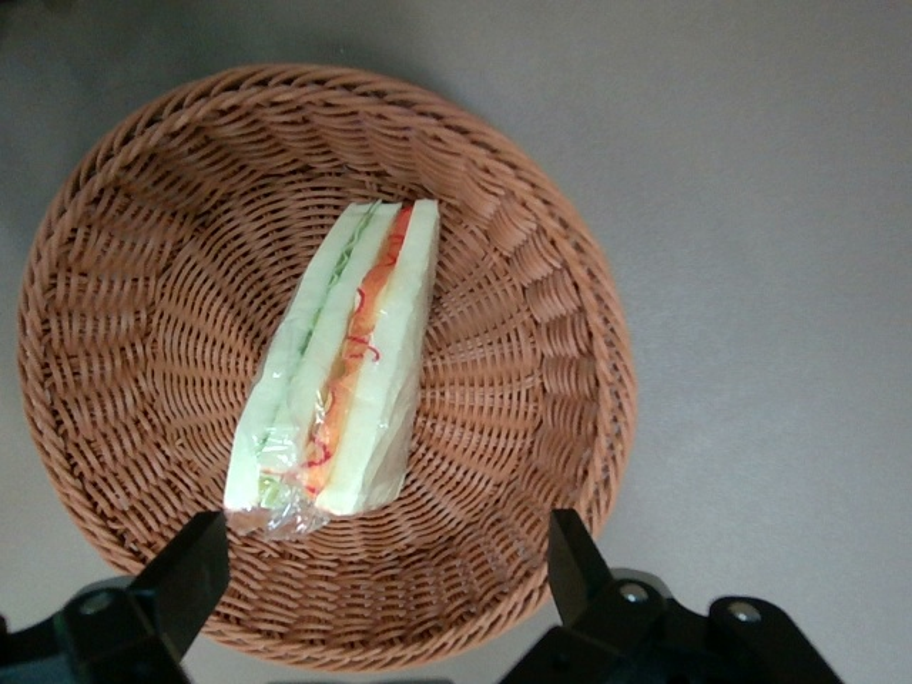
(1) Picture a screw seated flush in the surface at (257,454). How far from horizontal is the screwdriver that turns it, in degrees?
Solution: 60
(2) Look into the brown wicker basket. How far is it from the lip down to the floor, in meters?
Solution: 0.047
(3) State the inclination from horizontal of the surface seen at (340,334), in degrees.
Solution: 50
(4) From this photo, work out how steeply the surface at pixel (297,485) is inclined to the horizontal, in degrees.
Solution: 18
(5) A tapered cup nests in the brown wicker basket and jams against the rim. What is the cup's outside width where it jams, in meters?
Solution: 0.272
